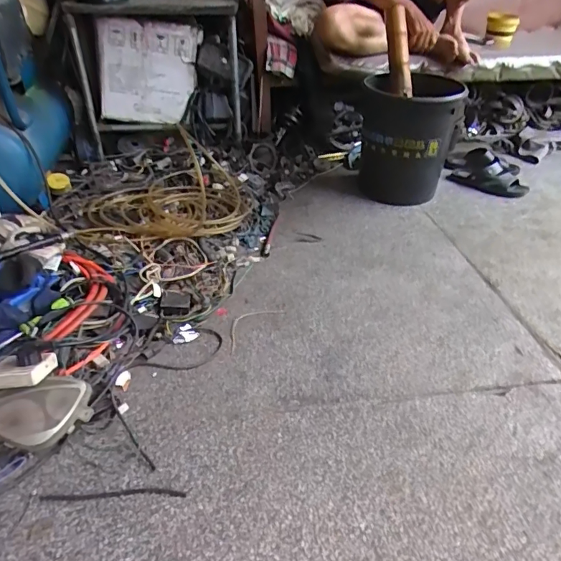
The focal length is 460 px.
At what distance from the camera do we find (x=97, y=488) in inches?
29.06

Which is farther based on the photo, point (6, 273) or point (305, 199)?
point (305, 199)

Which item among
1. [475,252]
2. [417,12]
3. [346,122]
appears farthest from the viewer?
[346,122]

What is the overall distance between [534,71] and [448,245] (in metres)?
1.121

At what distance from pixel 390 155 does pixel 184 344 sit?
0.953 metres

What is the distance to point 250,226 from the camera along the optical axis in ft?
4.532

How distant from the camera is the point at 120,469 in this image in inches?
29.92

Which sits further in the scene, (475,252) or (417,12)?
(417,12)

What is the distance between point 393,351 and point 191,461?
1.568 ft

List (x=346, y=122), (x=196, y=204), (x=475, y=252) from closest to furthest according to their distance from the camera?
(x=475, y=252) < (x=196, y=204) < (x=346, y=122)

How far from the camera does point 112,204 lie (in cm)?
145.4

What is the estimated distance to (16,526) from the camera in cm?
69.6

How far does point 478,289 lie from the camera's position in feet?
3.898

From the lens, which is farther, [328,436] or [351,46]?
[351,46]

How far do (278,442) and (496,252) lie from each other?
0.899 m

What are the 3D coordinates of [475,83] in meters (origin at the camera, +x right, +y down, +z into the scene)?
(0.817, -0.823, 1.929)

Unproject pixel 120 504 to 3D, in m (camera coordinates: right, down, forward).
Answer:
(-0.250, 0.351, 0.722)

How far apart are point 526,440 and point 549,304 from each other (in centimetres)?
46.5

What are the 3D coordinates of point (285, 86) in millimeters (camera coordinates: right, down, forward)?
(20, -725, 1724)

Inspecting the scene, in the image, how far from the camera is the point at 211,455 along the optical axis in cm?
78.4

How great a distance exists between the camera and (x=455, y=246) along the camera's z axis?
53.28 inches

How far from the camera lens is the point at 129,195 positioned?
57.87 inches

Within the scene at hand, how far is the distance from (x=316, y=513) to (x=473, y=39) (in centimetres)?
223.8
